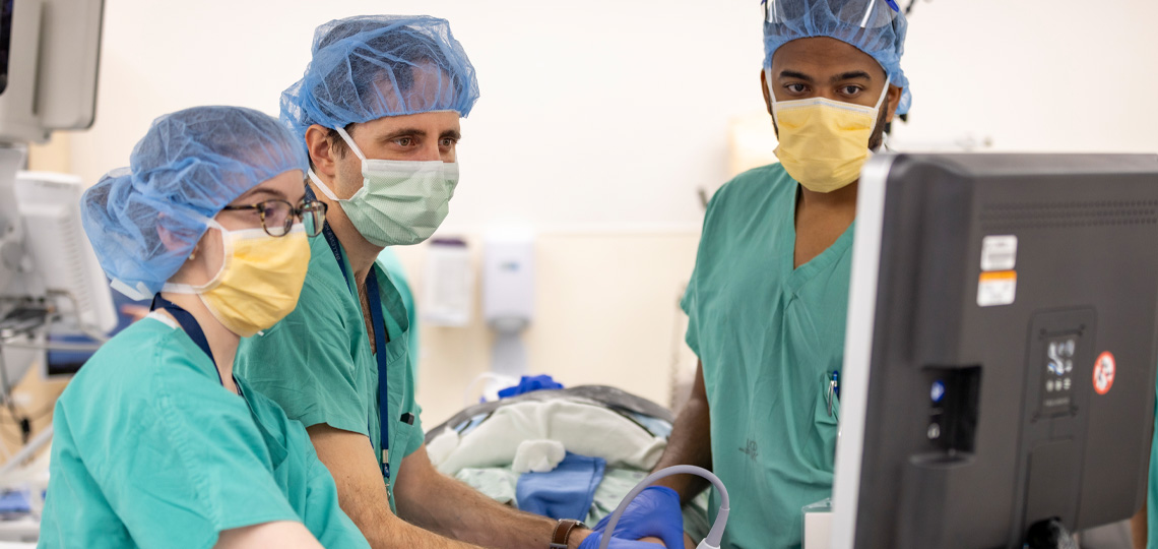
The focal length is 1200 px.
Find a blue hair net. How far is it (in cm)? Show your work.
Location: (181, 190)
Opposite edges: (98, 257), (269, 116)
Apparent size = sqrt((269 - 98)**2 + (257 - 116)**2) = 222 px
Real size ~ 20.9 cm
Depth = focal length * real size / apparent size = 1200 * 20.9 / 222 = 113.0 cm
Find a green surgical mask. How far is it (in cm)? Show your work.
Location: (397, 198)
Opposite edges: (322, 192), (449, 198)
Apparent size = sqrt((449 - 322)**2 + (198 - 192)**2) = 127 px
Real size ~ 14.3 cm
Depth = focal length * real size / apparent size = 1200 * 14.3 / 127 = 135.1 cm
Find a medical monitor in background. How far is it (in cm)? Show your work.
Location: (61, 252)
Opposite edges: (33, 172), (89, 329)
Apparent size = sqrt((89 - 33)**2 + (329 - 172)**2) = 167 px
Real size ~ 30.2 cm
Depth = focal length * real size / apparent size = 1200 * 30.2 / 167 = 217.0 cm
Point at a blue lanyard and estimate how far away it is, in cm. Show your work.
Location: (378, 341)
Opposite edges: (313, 190), (387, 484)
Apparent size = sqrt((387 - 313)**2 + (484 - 190)**2) = 303 px
Real size ~ 35.2 cm
Depth = focal length * real size / apparent size = 1200 * 35.2 / 303 = 139.4 cm
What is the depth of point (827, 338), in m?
1.35
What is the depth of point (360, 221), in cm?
133.9
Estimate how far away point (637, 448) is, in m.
1.65
